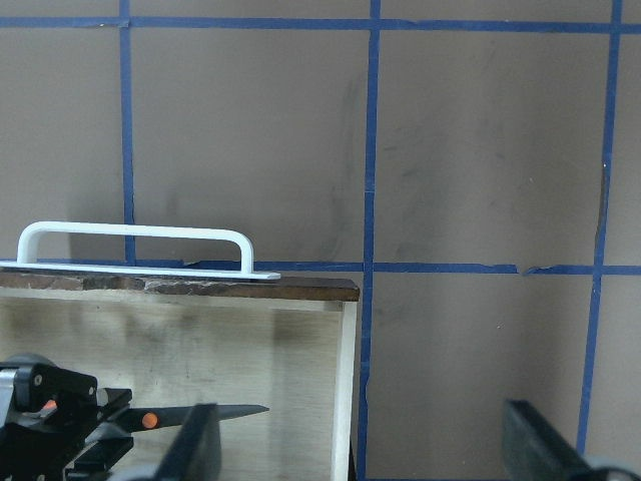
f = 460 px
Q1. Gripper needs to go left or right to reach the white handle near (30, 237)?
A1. left

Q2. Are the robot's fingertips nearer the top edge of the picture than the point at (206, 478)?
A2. yes

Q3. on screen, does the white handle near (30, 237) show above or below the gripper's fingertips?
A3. above

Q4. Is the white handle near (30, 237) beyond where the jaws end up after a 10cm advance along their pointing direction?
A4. yes

